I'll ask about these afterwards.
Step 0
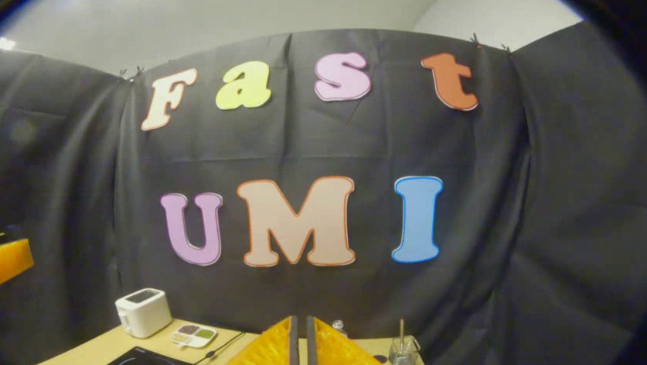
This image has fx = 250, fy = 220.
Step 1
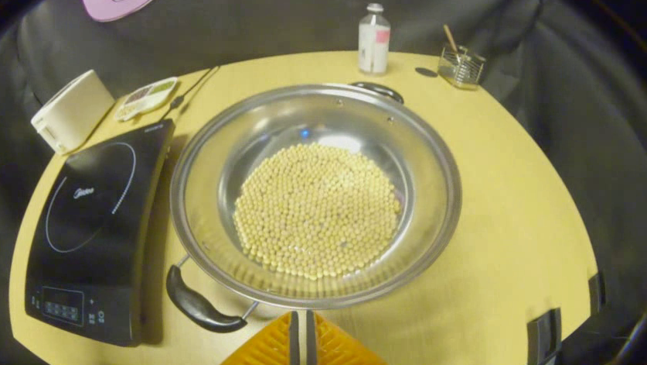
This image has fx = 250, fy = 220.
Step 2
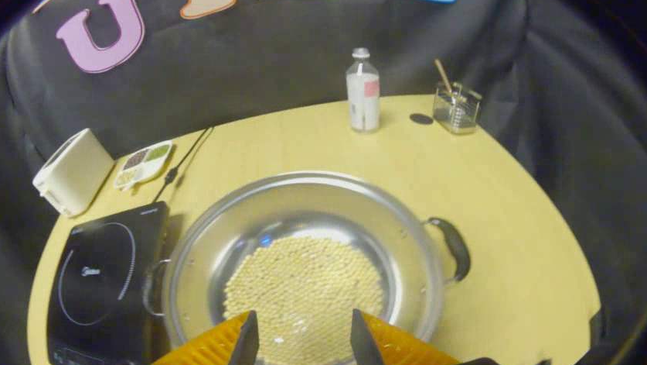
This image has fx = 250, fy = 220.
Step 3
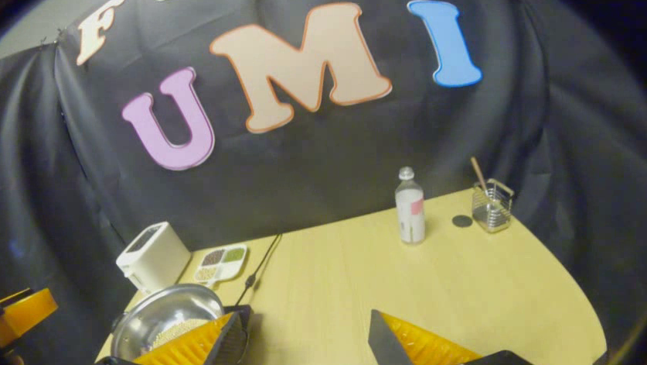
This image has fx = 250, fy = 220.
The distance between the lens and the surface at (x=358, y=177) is 26.7 inches.
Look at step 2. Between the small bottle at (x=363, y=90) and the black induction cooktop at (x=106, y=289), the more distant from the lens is the small bottle.
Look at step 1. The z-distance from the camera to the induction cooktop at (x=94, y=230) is 8.0 inches.
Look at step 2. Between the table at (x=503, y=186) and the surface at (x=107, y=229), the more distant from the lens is the table at (x=503, y=186).
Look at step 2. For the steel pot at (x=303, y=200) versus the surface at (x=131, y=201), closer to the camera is the steel pot at (x=303, y=200).
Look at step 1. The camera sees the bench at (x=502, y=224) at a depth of 10.3 inches.
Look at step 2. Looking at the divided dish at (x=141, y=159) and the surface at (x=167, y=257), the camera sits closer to the surface at (x=167, y=257).
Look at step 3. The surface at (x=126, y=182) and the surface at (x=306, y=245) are 25.2 inches apart.
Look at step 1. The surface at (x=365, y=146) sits 12.1 inches from the camera.
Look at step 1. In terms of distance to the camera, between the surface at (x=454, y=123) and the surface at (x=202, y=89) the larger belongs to the surface at (x=202, y=89).
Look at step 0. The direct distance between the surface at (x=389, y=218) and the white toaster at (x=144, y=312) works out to 37.5 inches.
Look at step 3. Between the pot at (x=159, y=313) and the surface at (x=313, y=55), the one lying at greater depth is the surface at (x=313, y=55).
